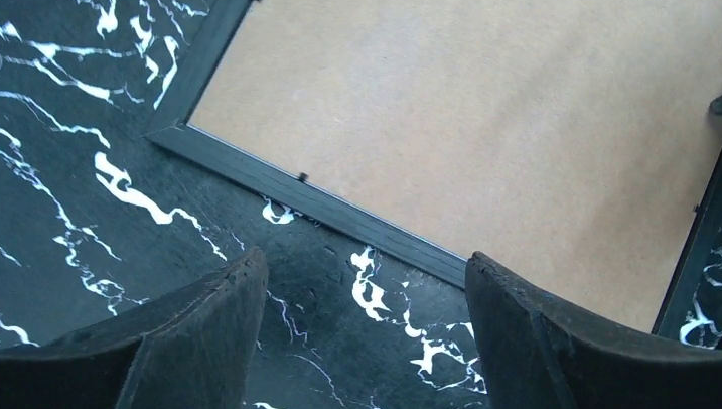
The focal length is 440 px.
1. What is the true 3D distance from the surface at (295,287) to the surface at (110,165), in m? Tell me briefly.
It's about 0.120 meters.
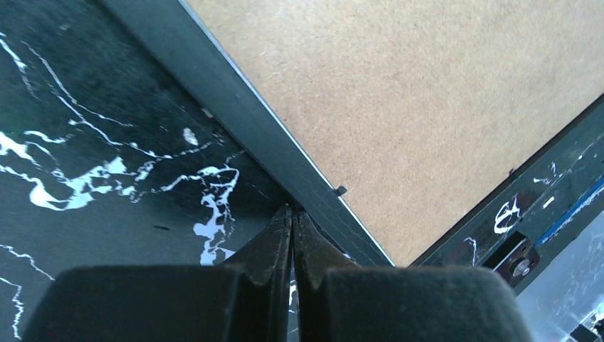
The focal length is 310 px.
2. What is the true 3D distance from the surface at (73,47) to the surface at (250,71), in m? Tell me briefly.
It's about 0.053 meters.
